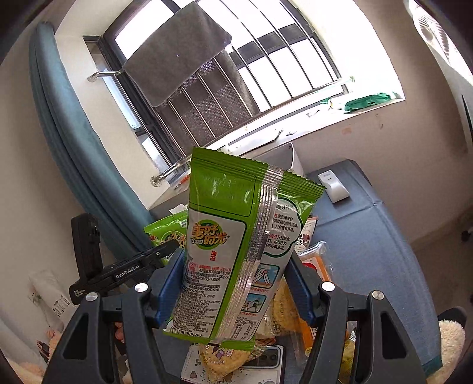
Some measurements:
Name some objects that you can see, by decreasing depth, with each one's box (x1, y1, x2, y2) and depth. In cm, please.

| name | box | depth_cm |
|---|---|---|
| white remote control | [318, 170, 349, 203] | 35.4 |
| round cracker package | [273, 277, 299, 335] | 19.0 |

